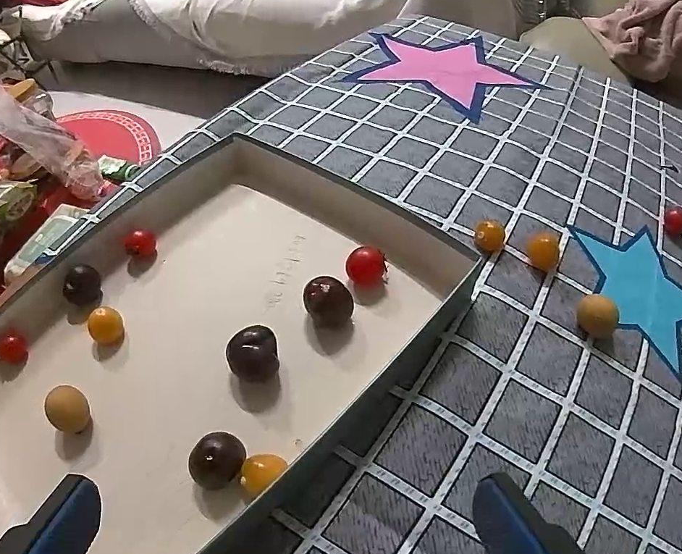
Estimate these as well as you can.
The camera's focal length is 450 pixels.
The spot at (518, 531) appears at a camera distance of 7.9 centimetres.
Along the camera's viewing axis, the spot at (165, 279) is 27.2 centimetres out.
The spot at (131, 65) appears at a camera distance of 194.6 centimetres.
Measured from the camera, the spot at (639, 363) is 22.7 centimetres away.
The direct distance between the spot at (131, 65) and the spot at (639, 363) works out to 241.4 centimetres.
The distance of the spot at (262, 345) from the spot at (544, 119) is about 36.5 centimetres.
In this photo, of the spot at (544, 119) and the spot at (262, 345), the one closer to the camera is the spot at (262, 345).
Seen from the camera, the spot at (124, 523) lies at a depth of 17.4 centimetres.
